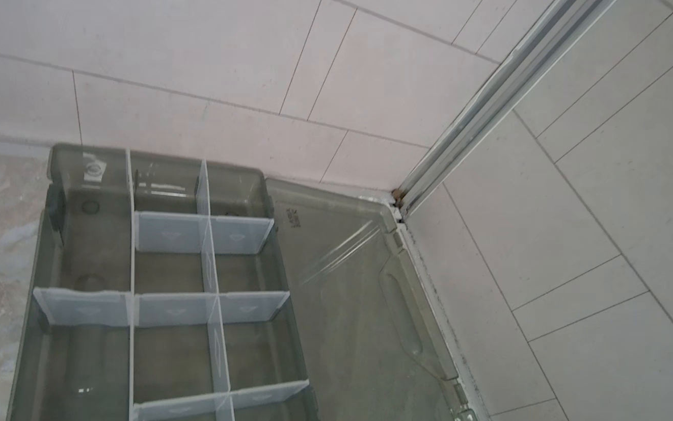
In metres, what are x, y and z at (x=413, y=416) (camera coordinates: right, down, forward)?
(0.077, 0.197, 0.340)

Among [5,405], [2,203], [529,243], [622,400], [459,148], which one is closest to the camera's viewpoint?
[5,405]

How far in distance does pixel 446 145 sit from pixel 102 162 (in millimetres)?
438

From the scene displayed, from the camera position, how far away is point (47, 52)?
29.2 cm

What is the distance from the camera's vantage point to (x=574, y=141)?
1.390 feet

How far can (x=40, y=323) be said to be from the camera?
0.690ft

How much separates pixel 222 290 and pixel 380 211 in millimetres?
262

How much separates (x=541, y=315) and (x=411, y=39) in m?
0.321

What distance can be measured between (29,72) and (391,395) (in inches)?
17.75

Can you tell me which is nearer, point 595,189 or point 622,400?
point 622,400

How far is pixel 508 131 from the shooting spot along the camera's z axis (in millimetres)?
483

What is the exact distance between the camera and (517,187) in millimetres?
461

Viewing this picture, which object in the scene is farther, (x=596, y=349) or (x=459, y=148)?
(x=459, y=148)

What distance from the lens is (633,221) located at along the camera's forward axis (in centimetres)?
37.2

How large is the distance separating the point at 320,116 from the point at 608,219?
32.0cm

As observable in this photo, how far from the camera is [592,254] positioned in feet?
1.281

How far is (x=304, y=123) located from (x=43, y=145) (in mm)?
289

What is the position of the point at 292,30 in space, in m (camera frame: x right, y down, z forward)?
(-0.048, -0.164, 0.364)

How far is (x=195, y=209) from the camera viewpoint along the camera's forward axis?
0.365 m

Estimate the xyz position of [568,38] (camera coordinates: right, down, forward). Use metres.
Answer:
(0.244, -0.168, 0.442)

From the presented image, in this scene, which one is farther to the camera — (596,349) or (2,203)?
(596,349)

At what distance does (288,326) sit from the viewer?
1.021 feet

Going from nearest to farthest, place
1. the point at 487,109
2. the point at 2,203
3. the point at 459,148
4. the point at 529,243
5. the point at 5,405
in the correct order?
the point at 5,405 < the point at 2,203 < the point at 529,243 < the point at 487,109 < the point at 459,148
